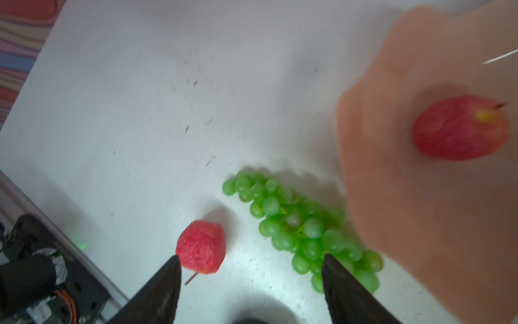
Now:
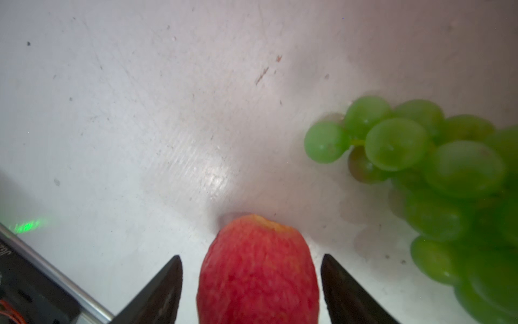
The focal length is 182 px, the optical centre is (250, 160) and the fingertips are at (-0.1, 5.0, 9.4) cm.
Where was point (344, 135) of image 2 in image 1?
[232, 185]
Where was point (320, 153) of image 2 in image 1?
[227, 191]
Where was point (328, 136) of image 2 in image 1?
[229, 185]
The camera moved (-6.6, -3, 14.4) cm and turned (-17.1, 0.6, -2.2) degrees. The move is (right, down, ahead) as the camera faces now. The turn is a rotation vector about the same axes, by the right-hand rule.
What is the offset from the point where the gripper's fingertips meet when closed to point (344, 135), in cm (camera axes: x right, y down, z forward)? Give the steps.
In image 1: (232, 185)
Lens distortion: small
Corrected for the turn = (232, 185) rotated by (17.1, -0.6, 2.2) degrees = (230, 130)
Disparity in x = 230 - 344 = -114 px
Pixels from centre = 230 - 250 = -20 px
Depth = (focal length * move right - pixels from centre * move ahead) / disparity = (182 * (-6.6) - (-20) * 14.4) / (-114) = (-1201.2 - (-288)) / (-114) = -913.2 / (-114) = 8.0 cm
Right of the camera = (x - centre x) * depth / focal length = (344 - 250) * 8.0 / 182 = 4.1 cm
Down from the camera = (y - centre y) * depth / focal length = (135 - 160) * 8.0 / 182 = -1.1 cm
Offset = (right, down, depth) - fingertips = (4.1, -1.1, 8.0) - (-0.1, 5.0, 9.4) = (4.2, -6.1, -1.4) cm
Between the fingers? no
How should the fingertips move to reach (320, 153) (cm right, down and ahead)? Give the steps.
In image 1: (227, 191)
Lens distortion: small
Corrected for the turn = (227, 191) rotated by (17.1, -0.6, 2.2) degrees = (225, 135)
Disparity in x = 225 - 320 = -95 px
Pixels from centre = 225 - 250 = -25 px
Depth = (focal length * move right - pixels from centre * move ahead) / disparity = (182 * (-6.6) - (-25) * 14.4) / (-95) = (-1201.2 - (-360)) / (-95) = -841.2 / (-95) = 8.9 cm
Right of the camera = (x - centre x) * depth / focal length = (320 - 250) * 8.9 / 182 = 3.4 cm
Down from the camera = (y - centre y) * depth / focal length = (153 - 160) * 8.9 / 182 = -0.3 cm
Offset = (right, down, depth) - fingertips = (3.4, -0.3, 8.9) - (-0.1, 5.0, 9.4) = (3.5, -5.3, -0.5) cm
Between the fingers? no
